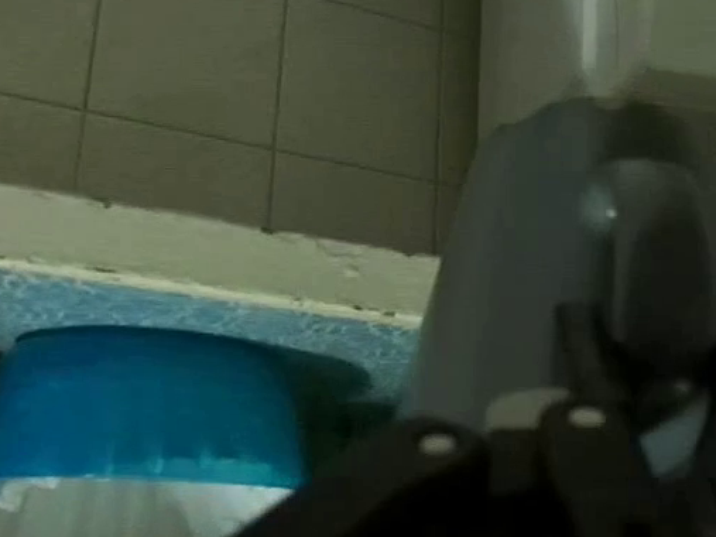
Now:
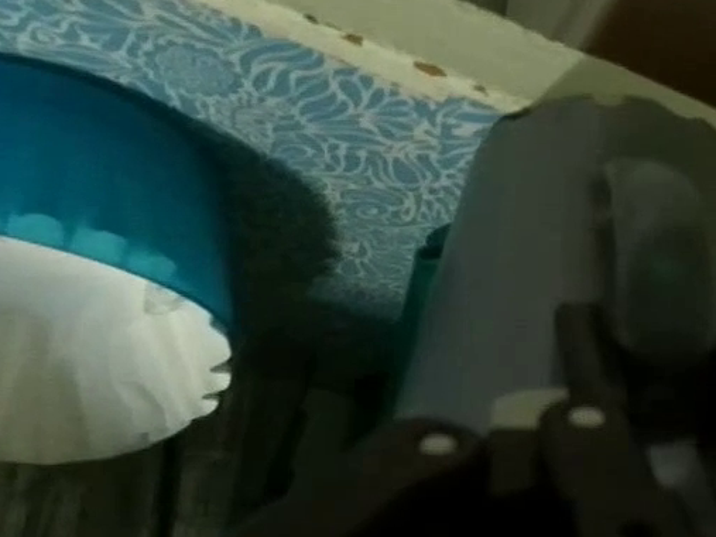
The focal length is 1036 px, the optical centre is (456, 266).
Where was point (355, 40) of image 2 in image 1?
[389, 314]
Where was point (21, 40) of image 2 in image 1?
[144, 322]
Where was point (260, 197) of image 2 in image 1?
[312, 368]
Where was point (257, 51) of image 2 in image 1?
[318, 321]
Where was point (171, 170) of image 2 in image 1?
[256, 389]
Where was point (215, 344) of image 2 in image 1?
hidden
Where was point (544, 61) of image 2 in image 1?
hidden
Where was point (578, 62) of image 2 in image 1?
hidden
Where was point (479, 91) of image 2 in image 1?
hidden
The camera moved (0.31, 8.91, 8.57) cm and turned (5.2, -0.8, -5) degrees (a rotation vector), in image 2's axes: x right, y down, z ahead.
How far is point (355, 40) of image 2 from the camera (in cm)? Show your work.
Same point in image 1: (389, 314)
Lens distortion: small
Without the rotation = (389, 314) rotated by (-5.2, 0.8, 5) degrees = (395, 403)
Parallax in y = 403 − 40 = 363 px
Pixels from centre = 403 − 266 = 137 px
Depth = (focal length × move down − pixels from centre × move ahead) / parallax = (1036 × 8.91 − 137 × 8.57) / 363 = (9230.76 − 1174.09) / 363 = 8056.67 / 363 = 22.2 cm
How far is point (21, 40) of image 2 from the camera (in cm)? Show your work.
Same point in image 1: (144, 322)
Lens distortion: small
Without the rotation = (144, 322) rotated by (-5.2, 0.8, 5) degrees = (150, 389)
Parallax in y = 389 − 40 = 349 px
Pixels from centre = 389 − 266 = 123 px
Depth = (focal length × move down − pixels from centre × move ahead) / parallax = (1036 × 8.91 − 123 × 8.57) / 349 = (9230.76 − 1054.11) / 349 = 8176.65 / 349 = 23.4 cm
